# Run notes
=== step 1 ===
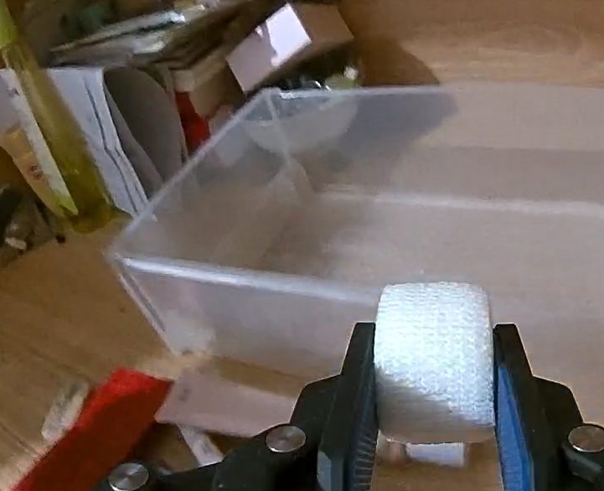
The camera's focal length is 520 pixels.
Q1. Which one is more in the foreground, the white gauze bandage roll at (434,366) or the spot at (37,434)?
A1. The white gauze bandage roll at (434,366)

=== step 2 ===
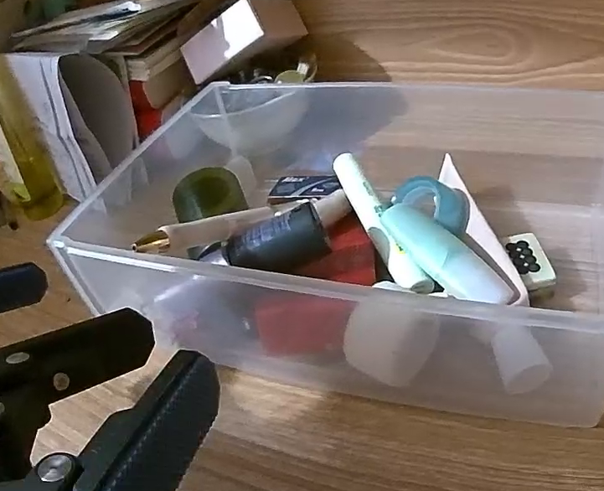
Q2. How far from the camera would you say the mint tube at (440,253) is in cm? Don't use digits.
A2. Twenty-two centimetres

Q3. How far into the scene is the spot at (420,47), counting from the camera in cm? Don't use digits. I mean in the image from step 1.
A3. Thirty-eight centimetres

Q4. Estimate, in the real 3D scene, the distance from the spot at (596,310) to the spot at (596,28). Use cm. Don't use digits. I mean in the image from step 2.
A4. Twenty-one centimetres

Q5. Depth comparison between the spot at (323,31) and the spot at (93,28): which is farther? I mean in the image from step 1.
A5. The spot at (93,28)

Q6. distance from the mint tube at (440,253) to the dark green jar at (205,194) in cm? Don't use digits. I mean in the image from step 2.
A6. Thirteen centimetres

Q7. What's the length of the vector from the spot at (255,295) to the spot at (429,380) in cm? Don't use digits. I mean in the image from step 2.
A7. Seven centimetres

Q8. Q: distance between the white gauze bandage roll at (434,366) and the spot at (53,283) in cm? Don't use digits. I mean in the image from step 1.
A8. Thirty-eight centimetres

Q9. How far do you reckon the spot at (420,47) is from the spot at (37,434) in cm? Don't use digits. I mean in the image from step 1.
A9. Thirty-nine centimetres

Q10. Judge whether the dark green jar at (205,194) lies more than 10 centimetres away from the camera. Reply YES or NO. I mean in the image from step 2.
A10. YES

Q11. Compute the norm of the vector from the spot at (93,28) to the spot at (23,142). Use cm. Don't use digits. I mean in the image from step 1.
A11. Fifteen centimetres

